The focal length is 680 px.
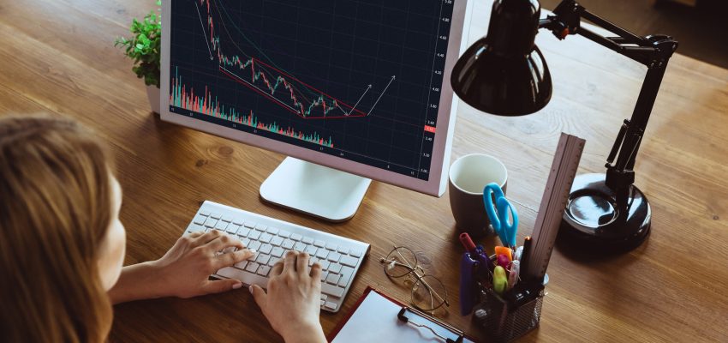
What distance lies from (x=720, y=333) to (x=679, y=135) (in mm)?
474

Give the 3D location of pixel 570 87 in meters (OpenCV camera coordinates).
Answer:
(0.45, -0.18, 1.47)

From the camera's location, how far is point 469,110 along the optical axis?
4.68 ft

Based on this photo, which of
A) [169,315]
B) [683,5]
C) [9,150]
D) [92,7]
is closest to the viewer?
[9,150]

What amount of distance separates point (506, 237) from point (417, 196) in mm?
252

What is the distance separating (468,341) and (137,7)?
4.00ft

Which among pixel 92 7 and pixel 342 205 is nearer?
pixel 342 205

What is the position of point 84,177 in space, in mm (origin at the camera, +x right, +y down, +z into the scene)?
(-293, 6, 711)

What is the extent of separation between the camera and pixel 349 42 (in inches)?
40.9

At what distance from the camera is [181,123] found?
3.97 ft

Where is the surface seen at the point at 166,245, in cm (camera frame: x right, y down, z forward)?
(-33, 12, 114)

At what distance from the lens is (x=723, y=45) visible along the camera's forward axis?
3064mm

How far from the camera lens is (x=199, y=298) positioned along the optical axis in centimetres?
105

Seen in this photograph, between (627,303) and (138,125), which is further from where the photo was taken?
(138,125)

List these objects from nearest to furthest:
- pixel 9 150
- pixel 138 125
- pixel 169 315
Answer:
pixel 9 150 < pixel 169 315 < pixel 138 125

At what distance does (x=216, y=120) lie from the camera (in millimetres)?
1181

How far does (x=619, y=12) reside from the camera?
3.27 meters

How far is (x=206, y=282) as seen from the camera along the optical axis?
1.05 m

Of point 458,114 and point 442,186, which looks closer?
point 442,186

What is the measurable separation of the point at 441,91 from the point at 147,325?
0.56 metres

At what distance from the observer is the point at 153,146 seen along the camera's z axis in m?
1.33

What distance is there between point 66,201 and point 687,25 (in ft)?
10.4

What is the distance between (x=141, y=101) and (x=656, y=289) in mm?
1052
